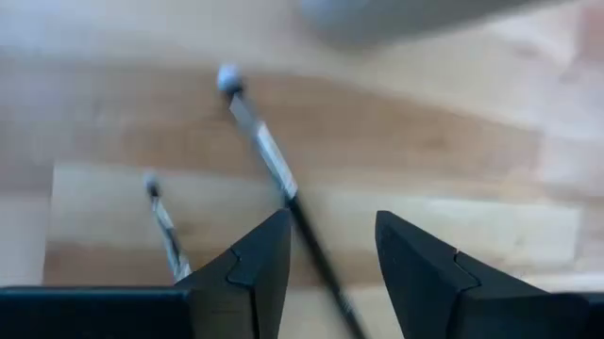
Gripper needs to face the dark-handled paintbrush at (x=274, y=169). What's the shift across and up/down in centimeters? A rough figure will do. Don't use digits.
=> Two centimetres to the left, two centimetres up.
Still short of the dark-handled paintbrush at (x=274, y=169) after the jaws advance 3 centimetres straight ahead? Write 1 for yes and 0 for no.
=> 0
